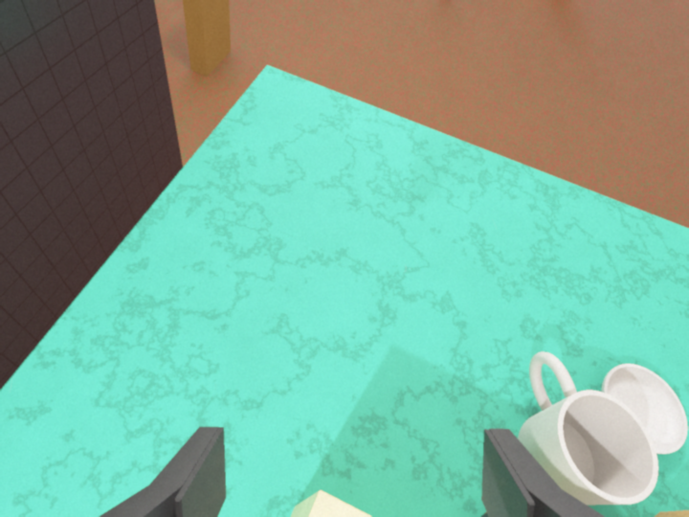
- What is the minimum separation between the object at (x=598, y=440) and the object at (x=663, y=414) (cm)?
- 2.6 cm.
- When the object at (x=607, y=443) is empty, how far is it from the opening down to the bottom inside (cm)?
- 6.2 cm.
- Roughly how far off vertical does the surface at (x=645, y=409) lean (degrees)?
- 90°.
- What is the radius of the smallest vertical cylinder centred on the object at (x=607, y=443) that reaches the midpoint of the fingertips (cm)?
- 23.5 cm.
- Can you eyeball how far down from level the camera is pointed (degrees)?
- 56°.
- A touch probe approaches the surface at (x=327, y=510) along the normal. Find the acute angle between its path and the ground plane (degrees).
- 90°.
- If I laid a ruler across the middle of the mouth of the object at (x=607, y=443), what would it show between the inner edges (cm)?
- 7.1 cm.
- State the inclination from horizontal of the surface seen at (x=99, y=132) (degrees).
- 90°.
